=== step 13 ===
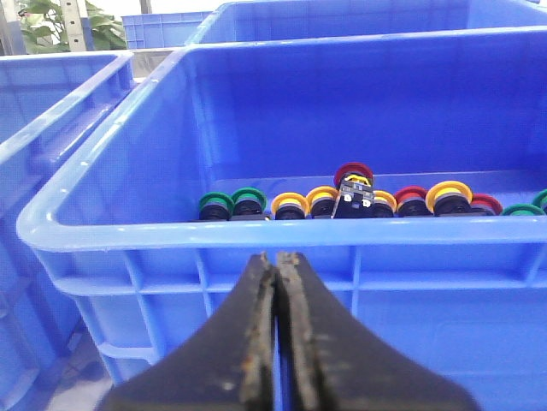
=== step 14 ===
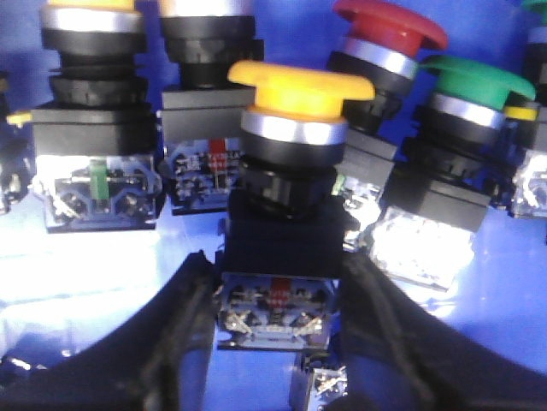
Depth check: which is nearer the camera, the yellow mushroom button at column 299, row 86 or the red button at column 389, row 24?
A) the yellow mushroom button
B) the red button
A
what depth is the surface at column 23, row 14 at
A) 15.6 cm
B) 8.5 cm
A
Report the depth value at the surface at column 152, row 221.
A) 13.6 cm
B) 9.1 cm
A
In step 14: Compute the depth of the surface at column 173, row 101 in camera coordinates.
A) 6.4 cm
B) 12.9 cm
B
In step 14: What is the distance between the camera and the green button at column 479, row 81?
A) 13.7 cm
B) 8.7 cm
A
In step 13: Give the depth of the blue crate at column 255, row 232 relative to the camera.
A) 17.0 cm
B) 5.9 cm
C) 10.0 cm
A
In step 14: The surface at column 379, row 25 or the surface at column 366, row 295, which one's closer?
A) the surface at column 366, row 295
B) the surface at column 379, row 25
A
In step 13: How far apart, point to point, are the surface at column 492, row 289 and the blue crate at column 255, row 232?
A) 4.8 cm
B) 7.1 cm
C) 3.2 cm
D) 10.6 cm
D
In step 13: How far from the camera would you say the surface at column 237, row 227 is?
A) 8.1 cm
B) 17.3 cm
B
